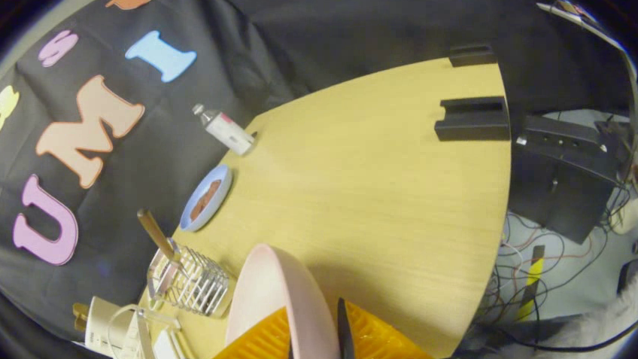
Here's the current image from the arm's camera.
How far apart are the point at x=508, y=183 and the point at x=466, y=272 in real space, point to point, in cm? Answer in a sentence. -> The real-world distance between the point at x=508, y=183 and the point at x=466, y=272 is approximately 8.7 centimetres.
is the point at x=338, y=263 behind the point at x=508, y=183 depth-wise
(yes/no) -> yes
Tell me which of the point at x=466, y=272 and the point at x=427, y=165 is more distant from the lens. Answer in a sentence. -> Between the point at x=466, y=272 and the point at x=427, y=165, the greater distance from the camera belongs to the point at x=427, y=165.
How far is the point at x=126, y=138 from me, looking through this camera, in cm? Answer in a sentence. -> The point at x=126, y=138 lies at roughly 67.3 centimetres from the camera.
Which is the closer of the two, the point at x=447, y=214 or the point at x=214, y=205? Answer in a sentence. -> Of the point at x=214, y=205 and the point at x=447, y=214, the one nearer the lens is the point at x=447, y=214.
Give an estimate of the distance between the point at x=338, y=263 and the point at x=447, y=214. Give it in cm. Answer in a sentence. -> The actual distance between the point at x=338, y=263 and the point at x=447, y=214 is close to 10.9 centimetres.
